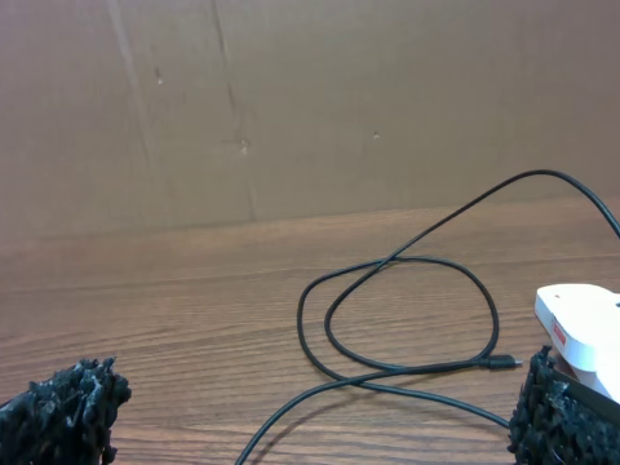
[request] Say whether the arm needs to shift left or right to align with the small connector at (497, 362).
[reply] right
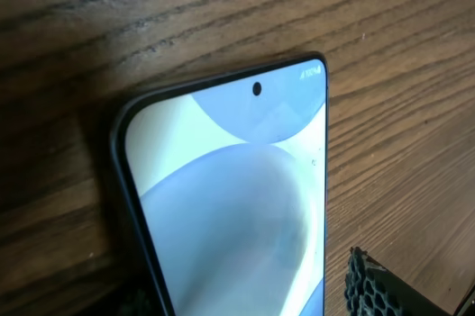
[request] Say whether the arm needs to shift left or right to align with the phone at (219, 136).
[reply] left
